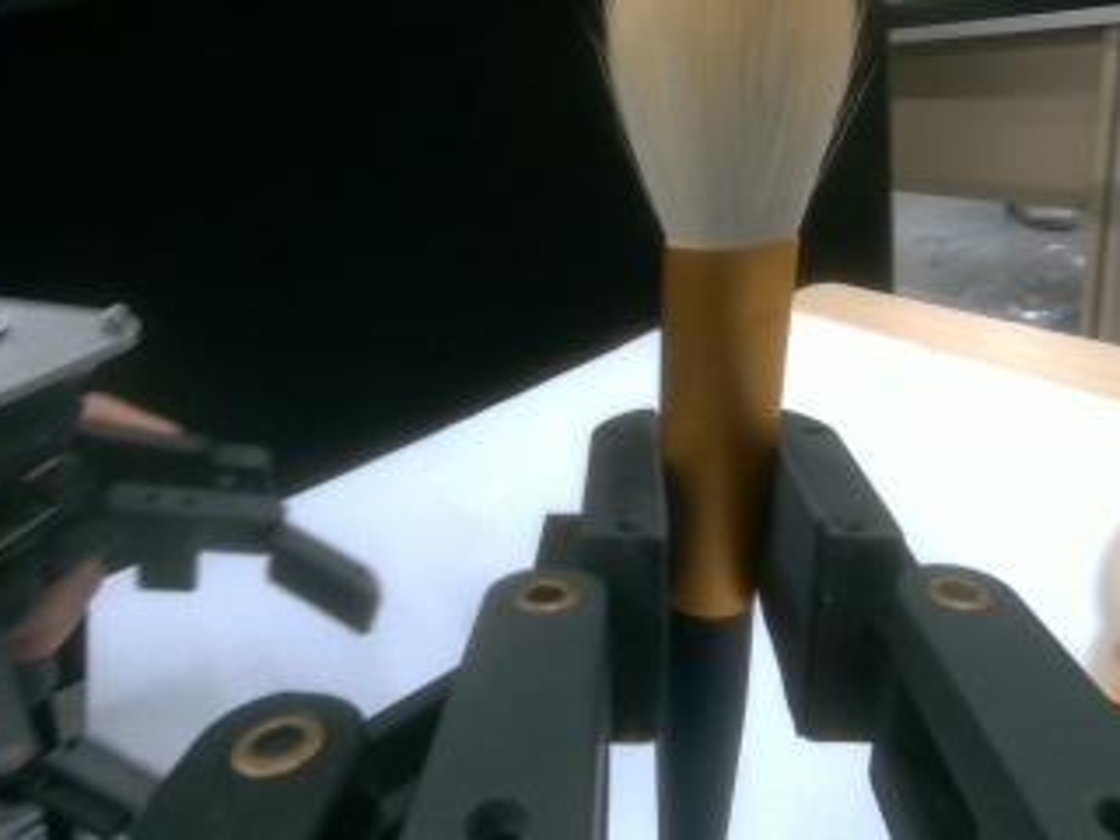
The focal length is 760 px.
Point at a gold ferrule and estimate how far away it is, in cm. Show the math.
Position in the image: (726, 288)
Opposite edges: (659, 428), (778, 431)
Span in the image = √((778 − 659)² + (431 − 428)²) = 119 px
Real span ≈ 1.4 cm
Distance from the camera = focal length × real span / span in the image = 760 × 1.4 / 119 = 8.9 cm
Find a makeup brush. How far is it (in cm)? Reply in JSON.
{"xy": [726, 68], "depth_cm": 7.4}
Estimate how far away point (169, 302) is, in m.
0.64
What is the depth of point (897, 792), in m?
0.07
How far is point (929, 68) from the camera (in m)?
1.83
